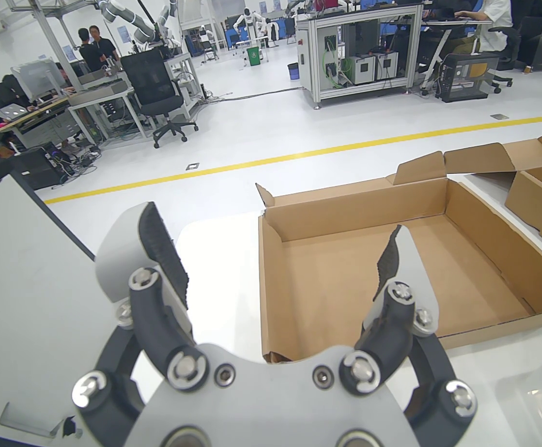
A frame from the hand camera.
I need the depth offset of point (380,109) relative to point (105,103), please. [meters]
about -0.83 m
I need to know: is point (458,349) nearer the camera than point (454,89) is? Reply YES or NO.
YES
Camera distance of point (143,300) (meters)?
about 0.08 m
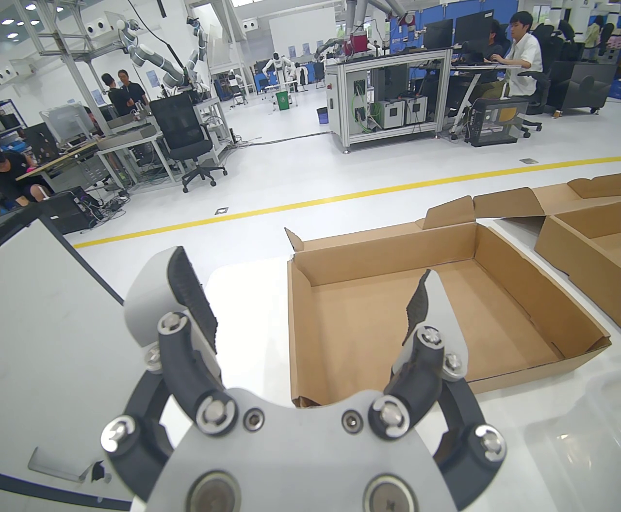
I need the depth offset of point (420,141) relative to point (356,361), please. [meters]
about 2.49 m
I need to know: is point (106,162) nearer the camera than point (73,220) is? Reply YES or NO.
NO
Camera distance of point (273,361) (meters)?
about 0.33 m
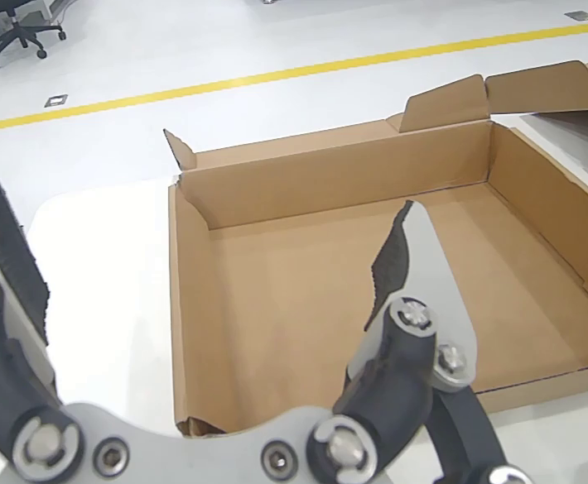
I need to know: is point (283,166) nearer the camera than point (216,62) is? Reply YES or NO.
YES
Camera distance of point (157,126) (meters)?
about 1.78 m
